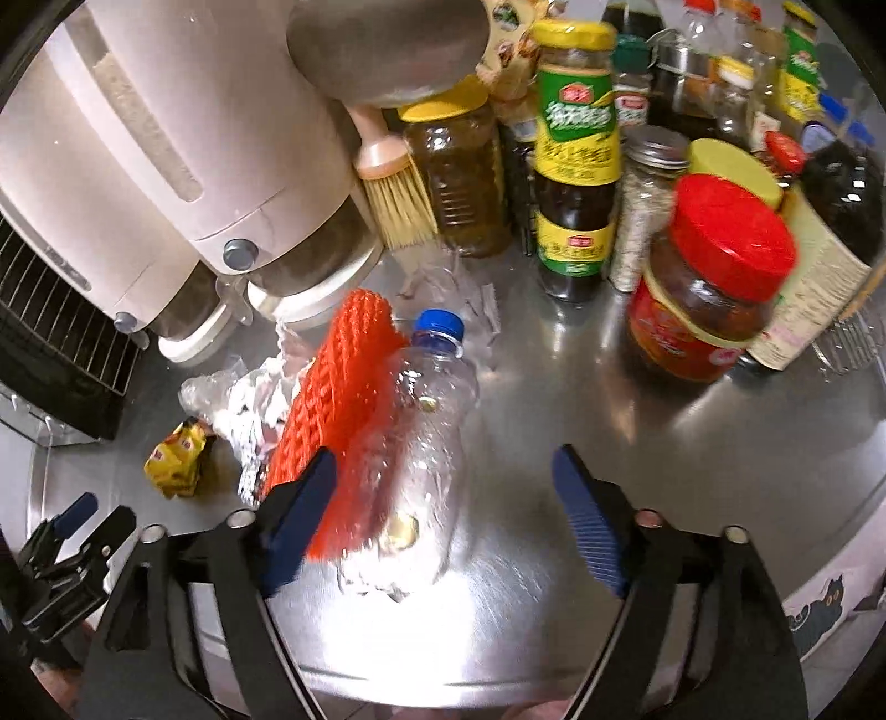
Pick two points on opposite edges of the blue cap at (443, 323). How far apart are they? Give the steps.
Actual span: about 2.7 cm
Edge pixels: (418, 318), (463, 328)
Span in pixels = sqrt((463 - 418)^2 + (328 - 318)^2) = 46 px
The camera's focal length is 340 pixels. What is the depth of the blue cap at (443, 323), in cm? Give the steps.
Distance from the camera = focal length * actual span / span in pixels = 340 * 2.7 / 46 = 20.0 cm
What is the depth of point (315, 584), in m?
0.175
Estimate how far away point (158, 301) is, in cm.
23.5
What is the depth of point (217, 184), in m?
0.153
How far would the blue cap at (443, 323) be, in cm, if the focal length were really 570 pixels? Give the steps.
Distance from the camera = focal length * actual span / span in pixels = 570 * 2.7 / 46 = 33.5 cm
